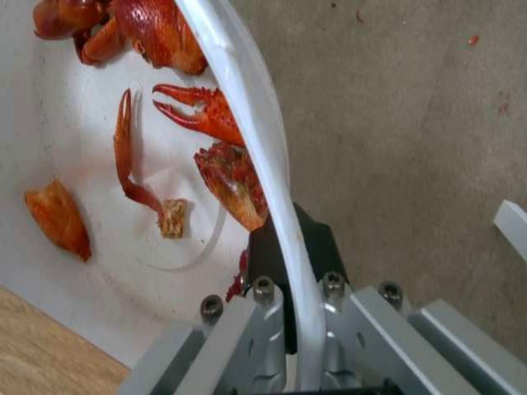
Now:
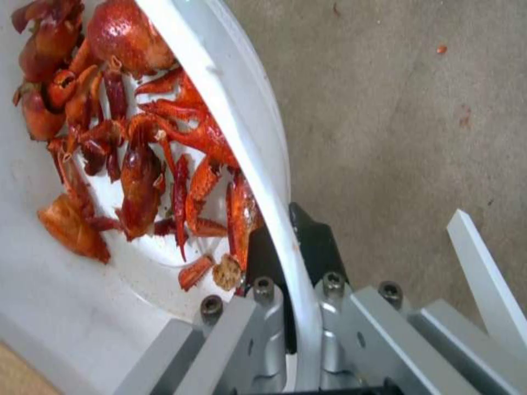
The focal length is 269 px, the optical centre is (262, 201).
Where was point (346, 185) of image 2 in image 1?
[381, 192]
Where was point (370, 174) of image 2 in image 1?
[406, 177]
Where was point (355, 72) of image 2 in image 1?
[383, 76]
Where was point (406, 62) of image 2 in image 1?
[436, 59]
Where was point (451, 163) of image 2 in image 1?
[493, 154]
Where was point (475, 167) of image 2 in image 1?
[520, 153]
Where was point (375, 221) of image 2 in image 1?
[415, 225]
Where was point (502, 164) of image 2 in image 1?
out of view
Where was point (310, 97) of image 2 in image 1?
[337, 108]
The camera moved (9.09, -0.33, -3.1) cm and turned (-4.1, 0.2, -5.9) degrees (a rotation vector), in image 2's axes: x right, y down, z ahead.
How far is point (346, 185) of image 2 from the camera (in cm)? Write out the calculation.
Same point in image 1: (381, 192)
Lens distortion: small
With the camera's turn undone = (381, 192) rotated by (4.1, -0.2, 5.9) degrees = (382, 185)
Shift in x = 382 - 346 = 36 px
Pixels from centre = 382 - 262 = 120 px
Depth = (focal length · move right - pixels from centre · move ahead) / shift = (269 · 9.09 - 120 · (-3.1)) / 36 = (2445.21 - (-372)) / 36 = 2817.21 / 36 = 78.3 cm
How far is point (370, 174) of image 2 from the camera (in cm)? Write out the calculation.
Same point in image 1: (406, 177)
Lens distortion: small, but non-square pixels can throw off triangulation
Depth by eye ≈ 75.4 cm
